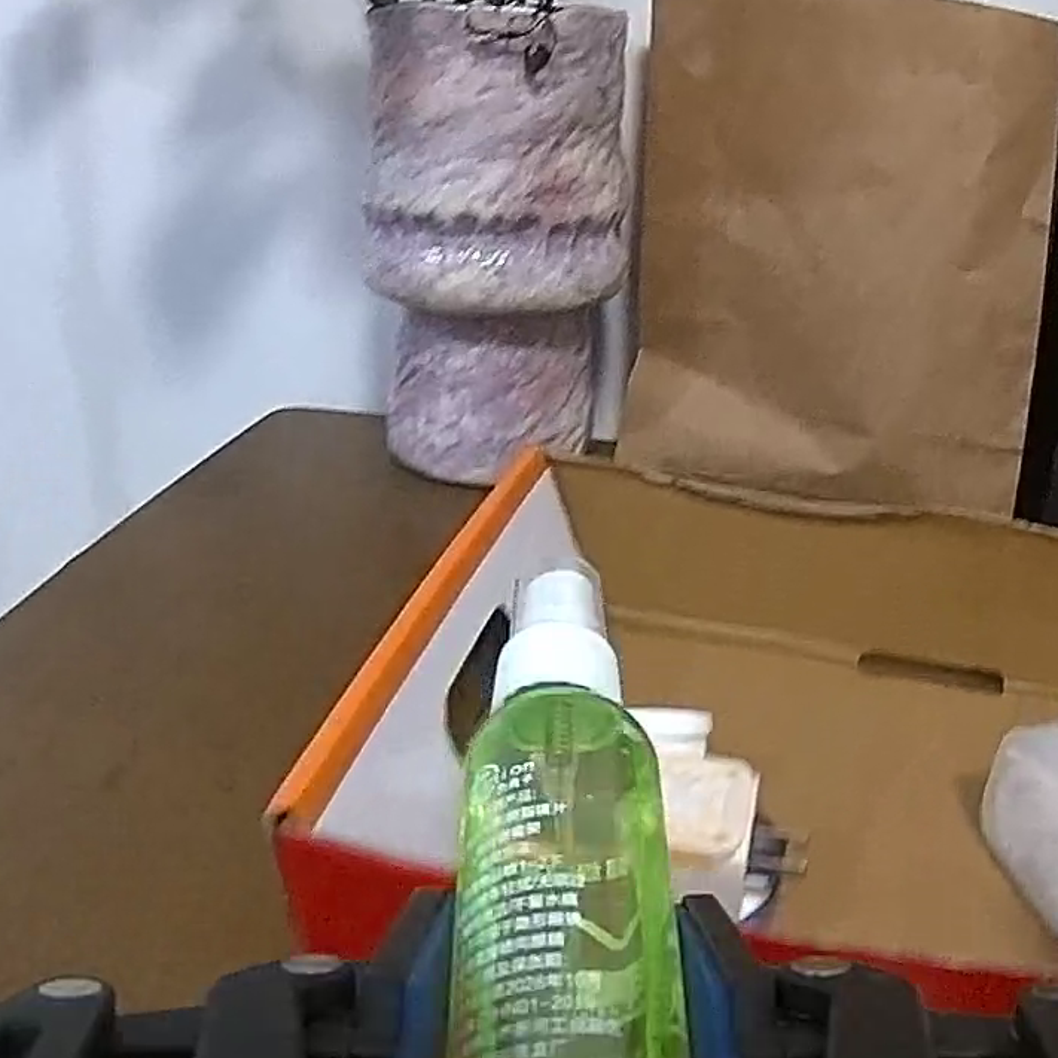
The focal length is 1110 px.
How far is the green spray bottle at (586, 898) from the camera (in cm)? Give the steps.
Actual span ≈ 2.8 cm
Endpoints: (454, 898), (673, 898)
Apparent span = 673 - 454 = 219 px
Distance = focal length · actual span / apparent span = 1110 · 2.8 / 219 = 14.2 cm
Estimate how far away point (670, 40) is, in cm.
49.5
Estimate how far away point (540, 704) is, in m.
0.168
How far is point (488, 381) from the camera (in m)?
0.530
